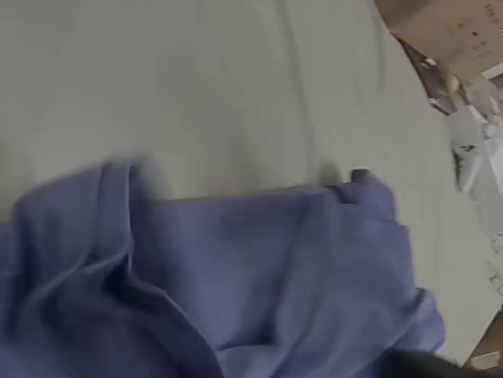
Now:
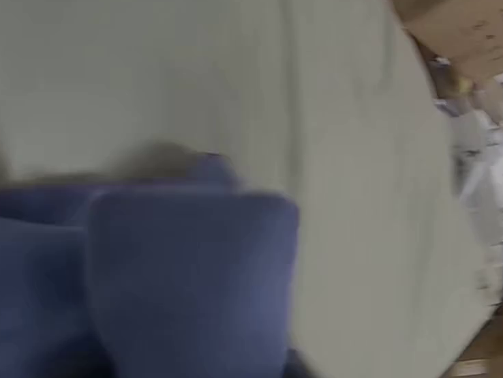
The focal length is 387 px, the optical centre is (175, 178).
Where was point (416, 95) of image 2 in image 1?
[413, 95]
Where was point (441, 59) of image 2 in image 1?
[429, 60]
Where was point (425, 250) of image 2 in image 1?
[438, 245]
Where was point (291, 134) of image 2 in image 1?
[306, 138]
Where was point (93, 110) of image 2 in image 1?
[120, 120]
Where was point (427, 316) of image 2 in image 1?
[446, 310]
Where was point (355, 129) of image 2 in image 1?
[362, 132]
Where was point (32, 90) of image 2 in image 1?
[57, 102]
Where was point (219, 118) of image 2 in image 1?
[239, 125]
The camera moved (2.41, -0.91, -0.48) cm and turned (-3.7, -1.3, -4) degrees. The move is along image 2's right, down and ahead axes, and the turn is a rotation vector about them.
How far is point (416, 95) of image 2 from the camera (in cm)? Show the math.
In image 1: (413, 95)
Lens distortion: too large to triangulate
Depth ~ 57.1 cm
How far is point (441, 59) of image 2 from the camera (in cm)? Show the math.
In image 1: (429, 60)
Lens distortion: too large to triangulate
Depth ~ 77.0 cm
